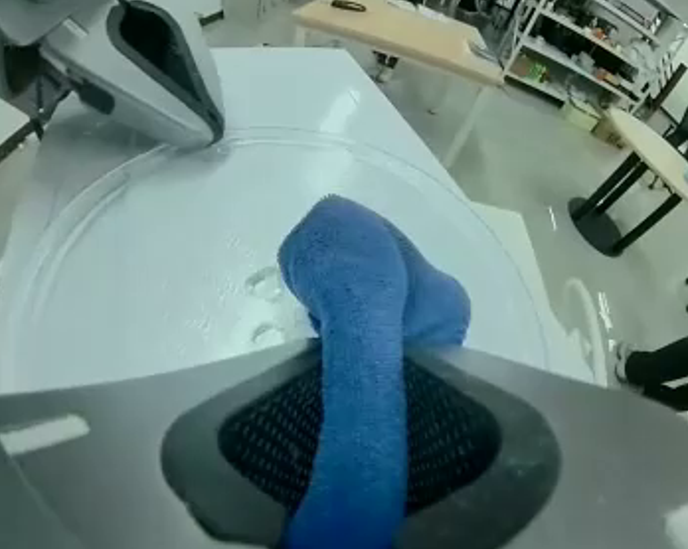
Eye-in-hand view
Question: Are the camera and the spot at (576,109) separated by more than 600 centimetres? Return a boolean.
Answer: false

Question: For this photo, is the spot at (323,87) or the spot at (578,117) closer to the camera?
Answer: The spot at (323,87).

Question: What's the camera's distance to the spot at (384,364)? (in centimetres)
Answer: About 8.5 centimetres from the camera.

